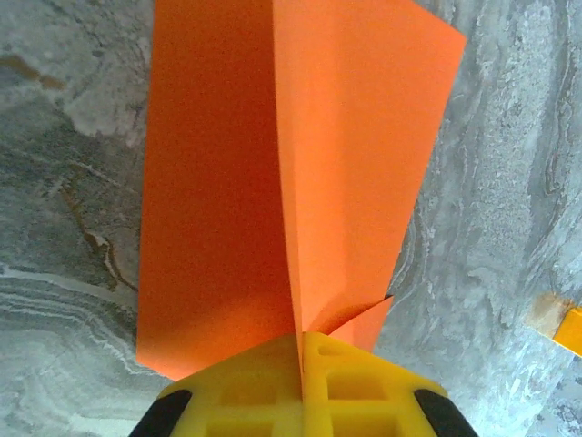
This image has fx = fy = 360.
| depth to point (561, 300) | 33.7 centimetres |
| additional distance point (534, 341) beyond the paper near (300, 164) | 24.1 centimetres |
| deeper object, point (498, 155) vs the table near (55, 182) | point (498, 155) |
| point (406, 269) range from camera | 15.3 centimetres |
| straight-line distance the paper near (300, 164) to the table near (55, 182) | 5.6 centimetres |
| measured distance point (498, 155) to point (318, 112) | 10.9 centimetres |
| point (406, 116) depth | 11.5 centimetres |
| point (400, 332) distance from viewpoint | 17.2 centimetres |
